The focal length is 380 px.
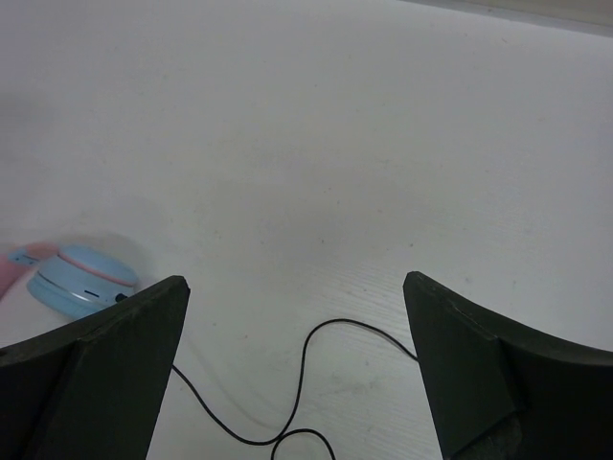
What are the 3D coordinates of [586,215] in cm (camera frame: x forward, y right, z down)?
(36.7, 27.3, -1.7)

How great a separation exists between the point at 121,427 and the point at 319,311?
0.265 meters

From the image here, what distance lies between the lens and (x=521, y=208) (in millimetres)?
374

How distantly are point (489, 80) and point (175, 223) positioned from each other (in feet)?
1.269

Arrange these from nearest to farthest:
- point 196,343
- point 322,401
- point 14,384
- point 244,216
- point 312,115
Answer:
1. point 14,384
2. point 322,401
3. point 196,343
4. point 244,216
5. point 312,115

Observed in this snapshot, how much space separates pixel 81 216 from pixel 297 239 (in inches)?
9.45

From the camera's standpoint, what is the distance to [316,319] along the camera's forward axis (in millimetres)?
351

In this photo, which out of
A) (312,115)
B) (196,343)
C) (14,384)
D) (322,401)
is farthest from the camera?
(312,115)

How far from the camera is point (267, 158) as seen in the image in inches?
16.42

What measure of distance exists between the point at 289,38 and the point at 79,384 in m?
0.486

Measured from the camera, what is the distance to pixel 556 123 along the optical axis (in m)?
0.405

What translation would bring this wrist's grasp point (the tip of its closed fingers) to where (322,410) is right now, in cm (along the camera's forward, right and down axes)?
(17.4, 1.7, 13.3)

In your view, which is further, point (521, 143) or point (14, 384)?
point (521, 143)

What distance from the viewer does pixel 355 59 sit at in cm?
45.7

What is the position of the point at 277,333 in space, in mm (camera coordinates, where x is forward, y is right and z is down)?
(349, -29, 93)

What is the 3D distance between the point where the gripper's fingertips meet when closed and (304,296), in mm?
214

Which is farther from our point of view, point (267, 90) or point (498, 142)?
point (267, 90)

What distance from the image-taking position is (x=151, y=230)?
398mm

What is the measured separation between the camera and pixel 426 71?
44.3 centimetres

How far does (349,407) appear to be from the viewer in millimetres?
323

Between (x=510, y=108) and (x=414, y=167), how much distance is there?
0.437 feet

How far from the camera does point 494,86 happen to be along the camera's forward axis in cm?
42.8

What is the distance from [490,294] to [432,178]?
0.421ft

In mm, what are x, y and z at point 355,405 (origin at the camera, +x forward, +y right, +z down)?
(322, 41, 148)

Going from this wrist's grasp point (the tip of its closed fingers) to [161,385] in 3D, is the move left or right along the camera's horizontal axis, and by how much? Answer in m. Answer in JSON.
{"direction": "left", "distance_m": 0.043}

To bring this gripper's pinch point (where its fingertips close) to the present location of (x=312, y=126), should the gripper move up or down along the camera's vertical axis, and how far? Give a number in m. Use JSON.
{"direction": "up", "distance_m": 0.140}

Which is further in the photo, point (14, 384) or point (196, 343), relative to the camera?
point (196, 343)
